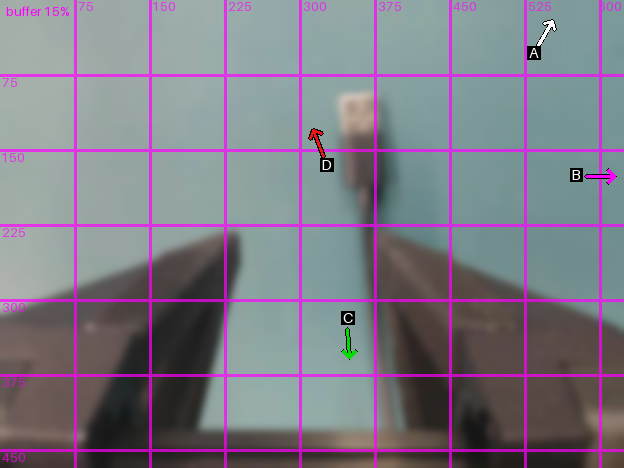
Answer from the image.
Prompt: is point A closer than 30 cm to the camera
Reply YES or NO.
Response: YES

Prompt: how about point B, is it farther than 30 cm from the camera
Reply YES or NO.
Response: NO

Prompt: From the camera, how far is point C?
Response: Approximately 18.7 cm

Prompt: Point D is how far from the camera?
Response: Approximately 18.3 cm

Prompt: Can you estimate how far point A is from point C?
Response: Approximately 11.3 cm

